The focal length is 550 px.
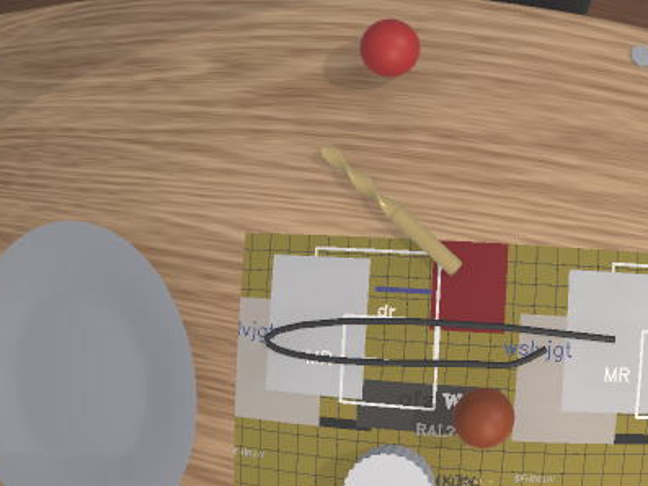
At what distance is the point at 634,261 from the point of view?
0.330m

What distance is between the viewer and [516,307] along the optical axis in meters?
0.346

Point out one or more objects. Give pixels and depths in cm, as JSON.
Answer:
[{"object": "cap", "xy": [392, 481], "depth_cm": 32.5}, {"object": "coin", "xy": [642, 56], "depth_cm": 34.4}, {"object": "ball", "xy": [483, 418], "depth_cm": 30.4}, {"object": "plate", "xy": [80, 380], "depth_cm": 41.8}]

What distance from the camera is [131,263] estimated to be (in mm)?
400

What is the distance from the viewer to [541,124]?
1.177ft

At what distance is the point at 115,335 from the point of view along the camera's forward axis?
414 millimetres

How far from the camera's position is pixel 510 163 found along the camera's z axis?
0.360 metres

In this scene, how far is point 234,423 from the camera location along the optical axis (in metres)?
0.384

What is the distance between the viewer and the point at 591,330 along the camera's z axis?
0.331 m
